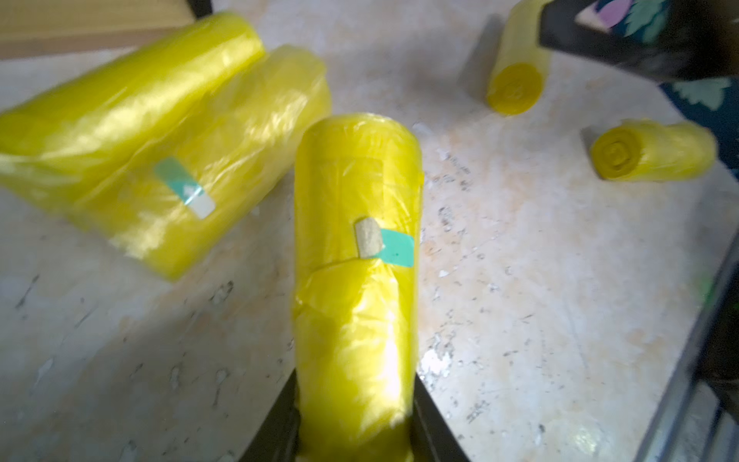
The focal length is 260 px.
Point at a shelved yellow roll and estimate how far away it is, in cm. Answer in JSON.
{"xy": [519, 72], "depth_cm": 24.4}
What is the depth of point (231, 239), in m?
0.163
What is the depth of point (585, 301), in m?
0.231
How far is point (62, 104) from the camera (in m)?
0.117
